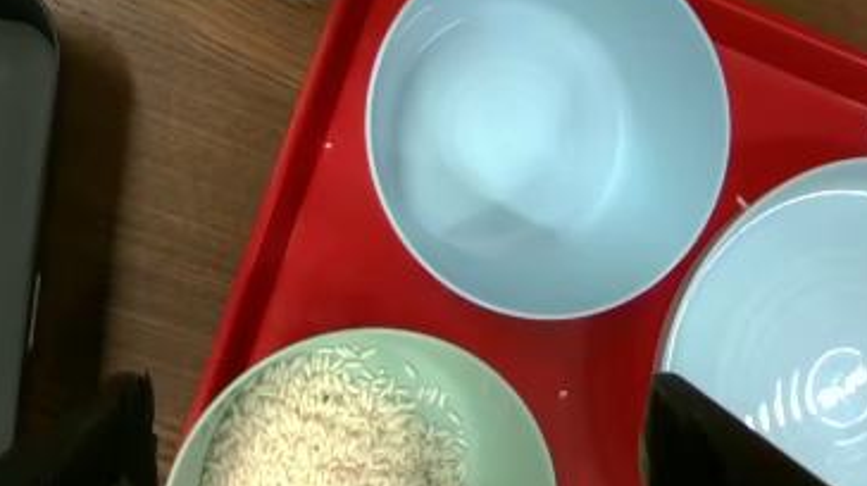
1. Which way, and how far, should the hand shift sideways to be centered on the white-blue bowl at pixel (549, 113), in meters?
Something like 0.053 m to the right.
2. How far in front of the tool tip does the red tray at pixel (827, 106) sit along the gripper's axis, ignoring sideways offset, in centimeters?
21.4 cm or so.
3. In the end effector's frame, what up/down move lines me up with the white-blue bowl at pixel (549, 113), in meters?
Shift 0.044 m down.
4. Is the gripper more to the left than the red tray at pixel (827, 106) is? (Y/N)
Y.
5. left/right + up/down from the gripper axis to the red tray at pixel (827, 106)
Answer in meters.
Go 0.170 m to the right and 0.051 m down.
